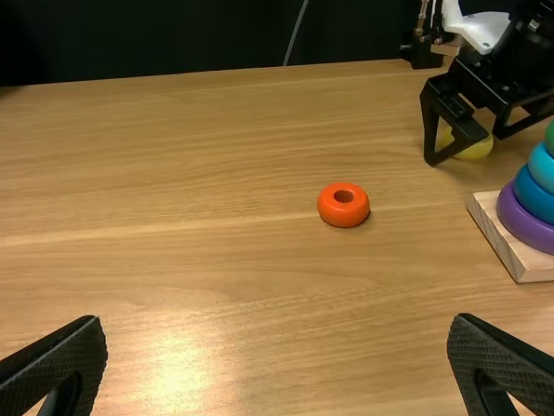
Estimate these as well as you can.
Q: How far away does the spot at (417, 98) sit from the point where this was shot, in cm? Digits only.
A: 48.0
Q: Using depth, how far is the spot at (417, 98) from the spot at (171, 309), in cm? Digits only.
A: 40.8
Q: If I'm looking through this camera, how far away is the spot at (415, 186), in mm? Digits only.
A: 342
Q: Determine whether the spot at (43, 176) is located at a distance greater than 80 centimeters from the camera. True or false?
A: false
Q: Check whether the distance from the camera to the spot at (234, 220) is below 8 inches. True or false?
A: false
